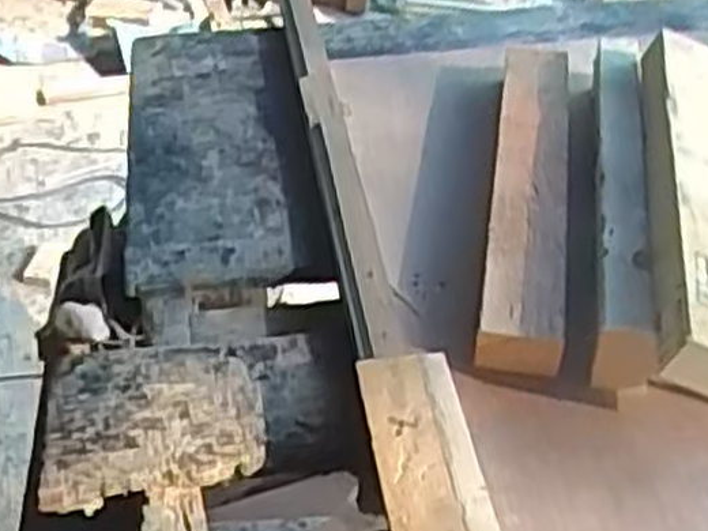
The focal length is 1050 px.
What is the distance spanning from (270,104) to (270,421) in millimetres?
438

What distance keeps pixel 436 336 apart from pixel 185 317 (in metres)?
0.214

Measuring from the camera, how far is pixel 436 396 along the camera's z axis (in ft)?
2.330

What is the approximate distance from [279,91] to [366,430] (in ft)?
1.643

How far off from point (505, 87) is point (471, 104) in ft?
0.176

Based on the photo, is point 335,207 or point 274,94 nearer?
point 335,207

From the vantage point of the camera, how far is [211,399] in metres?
0.770

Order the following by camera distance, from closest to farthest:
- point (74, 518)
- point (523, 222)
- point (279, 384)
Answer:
point (74, 518) → point (279, 384) → point (523, 222)

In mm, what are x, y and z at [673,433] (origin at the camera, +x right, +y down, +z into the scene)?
(225, 118, 751)

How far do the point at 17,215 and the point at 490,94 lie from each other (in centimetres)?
167.5

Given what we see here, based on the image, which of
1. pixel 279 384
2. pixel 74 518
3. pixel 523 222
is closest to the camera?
pixel 74 518

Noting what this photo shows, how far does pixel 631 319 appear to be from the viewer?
2.488 ft

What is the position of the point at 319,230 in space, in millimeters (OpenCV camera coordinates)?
(-30, -30, 903)

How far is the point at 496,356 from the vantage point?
0.783m

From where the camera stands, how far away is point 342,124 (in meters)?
1.002

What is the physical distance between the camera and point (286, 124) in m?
1.045

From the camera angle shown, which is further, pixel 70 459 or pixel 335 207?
pixel 335 207

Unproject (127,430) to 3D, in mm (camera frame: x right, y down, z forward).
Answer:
(-163, 119, 752)

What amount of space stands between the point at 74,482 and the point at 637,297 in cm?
42.3

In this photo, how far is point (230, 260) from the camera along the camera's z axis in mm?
904

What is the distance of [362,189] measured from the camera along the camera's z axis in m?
0.941

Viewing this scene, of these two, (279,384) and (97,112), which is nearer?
(279,384)

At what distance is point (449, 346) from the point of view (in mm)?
797
